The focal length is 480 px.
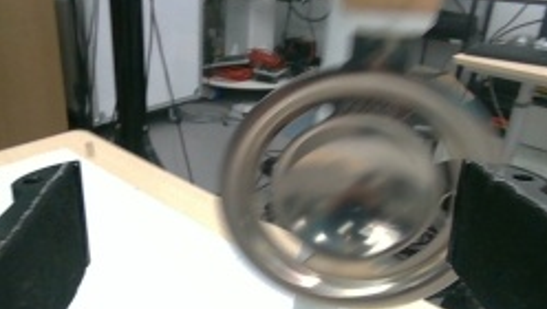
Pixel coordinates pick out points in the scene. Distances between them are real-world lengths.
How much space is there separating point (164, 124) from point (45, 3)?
0.839 m

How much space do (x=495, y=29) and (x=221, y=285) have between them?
2.294 metres

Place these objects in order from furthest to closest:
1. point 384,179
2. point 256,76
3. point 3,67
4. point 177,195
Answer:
1. point 256,76
2. point 3,67
3. point 177,195
4. point 384,179

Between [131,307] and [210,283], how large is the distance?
77mm

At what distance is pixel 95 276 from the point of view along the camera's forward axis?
17.75 inches

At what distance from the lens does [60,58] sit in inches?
79.29

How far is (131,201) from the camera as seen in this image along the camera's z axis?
0.588 metres

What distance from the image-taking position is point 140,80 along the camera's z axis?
1.494m

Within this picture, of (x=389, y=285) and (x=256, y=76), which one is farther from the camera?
(x=256, y=76)

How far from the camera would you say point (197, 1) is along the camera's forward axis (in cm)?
240.8

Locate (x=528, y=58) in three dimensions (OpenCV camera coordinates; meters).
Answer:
(0.679, -0.258, 1.384)

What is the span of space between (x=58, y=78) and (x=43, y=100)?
0.386ft

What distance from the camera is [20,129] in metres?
1.922

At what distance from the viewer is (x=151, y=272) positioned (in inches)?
18.20

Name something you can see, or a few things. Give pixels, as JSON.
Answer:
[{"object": "ladle", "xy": [340, 204]}]

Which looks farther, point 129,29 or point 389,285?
point 129,29

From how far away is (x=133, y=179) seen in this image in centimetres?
65.2

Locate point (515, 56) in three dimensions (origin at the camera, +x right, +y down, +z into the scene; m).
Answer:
(0.653, -0.267, 1.399)
